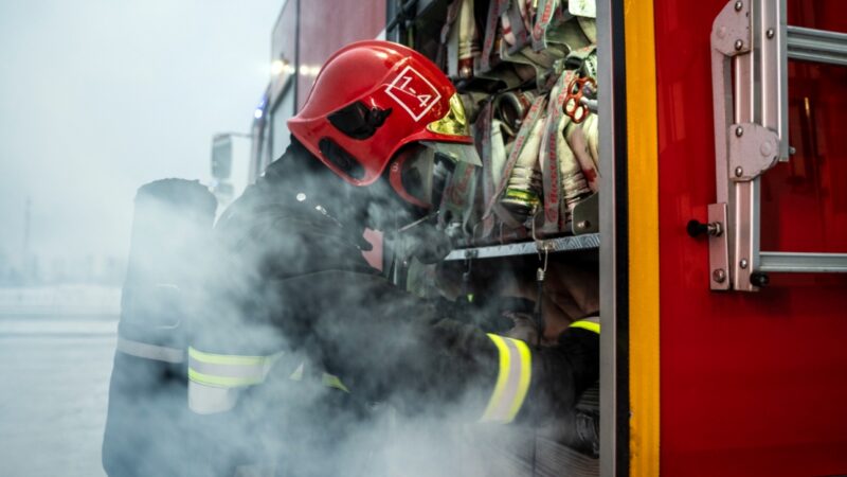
the silver reflective band at (509, 380) - width: 5 centimeters
the metal shelf distance from lens: 149 centimeters
the red firefighter helmet vs the silver reflective band at (509, 380) farther: The red firefighter helmet
